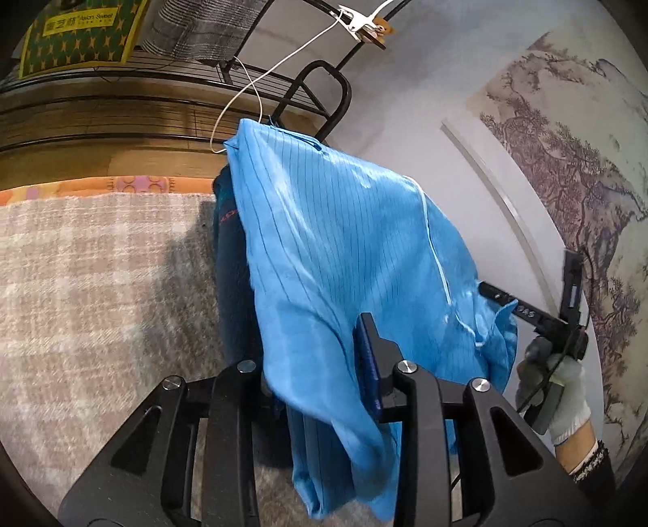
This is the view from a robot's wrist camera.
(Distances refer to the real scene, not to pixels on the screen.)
**Question:** Tell me the distance between pixel (223,271) and pixel (192,149).
**Answer:** 74.5 centimeters

**Question:** Tell me the distance between pixel (237,267) and pixel (452,124).
**Answer:** 98.1 centimeters

**Question:** Tell me the distance between pixel (511,99) and pixel (197,239).
**Answer:** 101.4 centimeters

**Question:** In this picture, how far from the camera is pixel (223,271)?
**Answer:** 12.5 centimeters

**Question:** Given pixel (197,239) and pixel (431,383), return the one closer to the camera.
**Answer:** pixel (431,383)

**Question:** Farther one, pixel (192,149) or pixel (237,267)?
**Answer:** pixel (192,149)

**Question:** Depth estimate for pixel (511,99), please.
**Answer:** 56.6 centimeters

